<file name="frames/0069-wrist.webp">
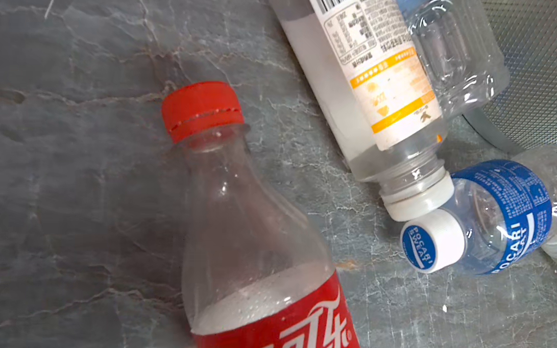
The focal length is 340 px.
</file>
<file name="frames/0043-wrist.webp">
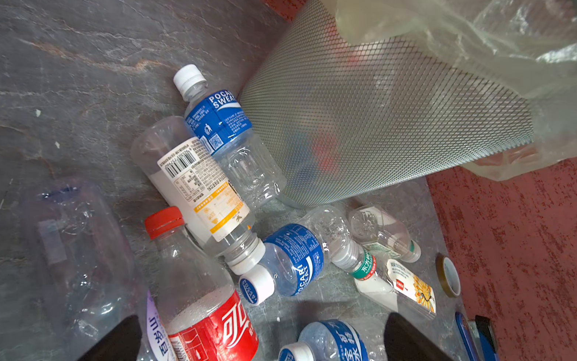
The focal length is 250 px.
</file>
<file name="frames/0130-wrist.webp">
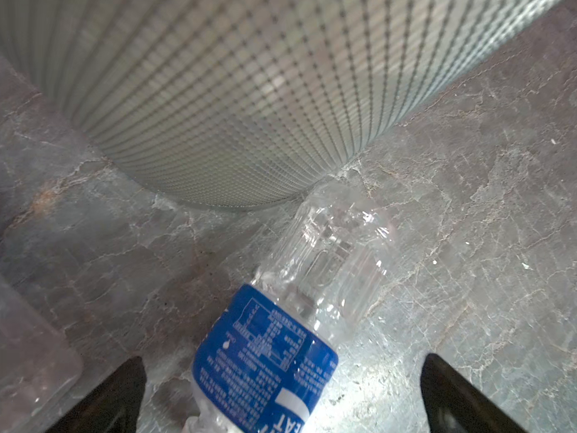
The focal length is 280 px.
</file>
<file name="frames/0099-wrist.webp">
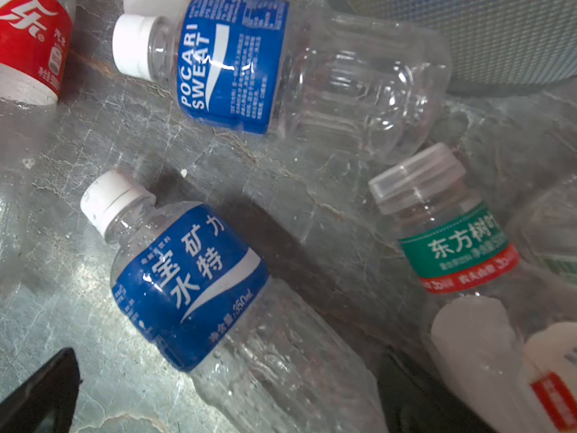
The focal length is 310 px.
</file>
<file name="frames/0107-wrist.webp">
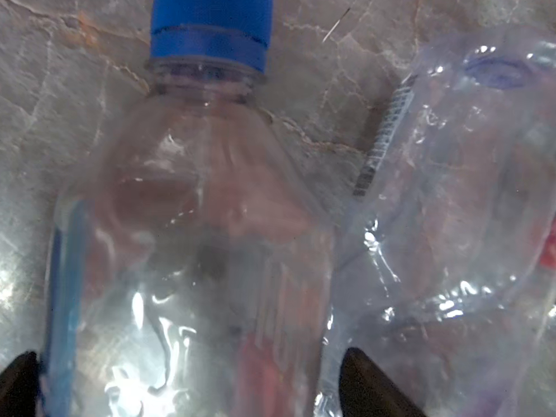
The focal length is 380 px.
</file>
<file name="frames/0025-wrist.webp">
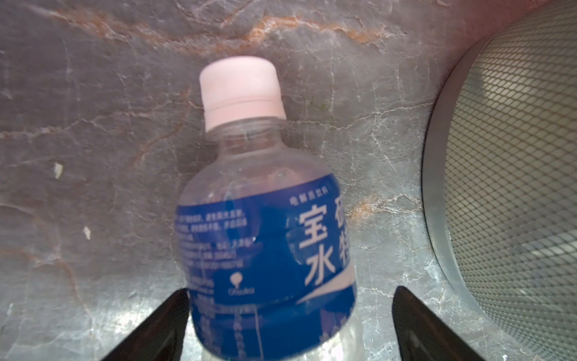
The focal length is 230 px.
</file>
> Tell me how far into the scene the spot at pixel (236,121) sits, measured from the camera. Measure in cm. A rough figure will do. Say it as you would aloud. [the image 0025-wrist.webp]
Eight centimetres.
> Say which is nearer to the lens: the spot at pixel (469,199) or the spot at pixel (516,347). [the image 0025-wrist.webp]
The spot at pixel (469,199).
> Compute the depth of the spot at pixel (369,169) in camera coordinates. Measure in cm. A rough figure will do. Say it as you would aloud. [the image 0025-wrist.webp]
Fourteen centimetres.
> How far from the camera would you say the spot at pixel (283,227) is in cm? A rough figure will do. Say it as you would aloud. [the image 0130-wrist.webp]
Twenty centimetres.
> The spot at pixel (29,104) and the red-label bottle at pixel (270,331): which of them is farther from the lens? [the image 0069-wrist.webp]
The spot at pixel (29,104).
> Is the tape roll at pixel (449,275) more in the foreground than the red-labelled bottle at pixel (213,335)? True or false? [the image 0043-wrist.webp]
False.
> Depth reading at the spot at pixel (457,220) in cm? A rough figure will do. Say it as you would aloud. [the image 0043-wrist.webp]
Seventy-nine centimetres.
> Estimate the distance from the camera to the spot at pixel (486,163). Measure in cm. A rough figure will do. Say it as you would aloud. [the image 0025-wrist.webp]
Eleven centimetres.
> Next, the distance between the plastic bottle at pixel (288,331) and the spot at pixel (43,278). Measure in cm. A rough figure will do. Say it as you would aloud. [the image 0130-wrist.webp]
Fifteen centimetres.
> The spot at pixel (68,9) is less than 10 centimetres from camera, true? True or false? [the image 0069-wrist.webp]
False.
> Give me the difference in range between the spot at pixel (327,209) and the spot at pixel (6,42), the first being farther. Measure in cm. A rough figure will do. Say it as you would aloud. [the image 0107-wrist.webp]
Six centimetres.
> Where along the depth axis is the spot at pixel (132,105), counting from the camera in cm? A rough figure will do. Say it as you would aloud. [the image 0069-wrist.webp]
Seventeen centimetres.
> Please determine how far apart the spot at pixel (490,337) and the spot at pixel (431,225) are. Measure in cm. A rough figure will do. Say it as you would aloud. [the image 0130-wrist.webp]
Nine centimetres.
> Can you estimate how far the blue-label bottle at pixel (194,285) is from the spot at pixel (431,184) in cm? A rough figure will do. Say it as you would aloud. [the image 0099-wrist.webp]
Eleven centimetres.
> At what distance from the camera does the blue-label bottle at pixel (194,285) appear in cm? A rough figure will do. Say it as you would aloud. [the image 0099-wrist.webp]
Twelve centimetres.
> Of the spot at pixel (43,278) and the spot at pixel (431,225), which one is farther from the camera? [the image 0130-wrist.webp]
The spot at pixel (431,225).
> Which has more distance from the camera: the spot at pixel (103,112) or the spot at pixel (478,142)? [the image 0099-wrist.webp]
The spot at pixel (478,142).
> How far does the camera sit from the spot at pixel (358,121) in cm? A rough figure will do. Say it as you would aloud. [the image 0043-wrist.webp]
Twenty-three centimetres.
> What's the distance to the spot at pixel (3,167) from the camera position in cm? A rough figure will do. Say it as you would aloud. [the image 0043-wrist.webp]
Sixteen centimetres.
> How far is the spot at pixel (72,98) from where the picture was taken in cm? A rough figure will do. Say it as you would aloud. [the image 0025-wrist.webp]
Ten centimetres.
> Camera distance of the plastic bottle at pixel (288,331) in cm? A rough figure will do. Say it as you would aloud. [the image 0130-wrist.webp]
Thirteen centimetres.
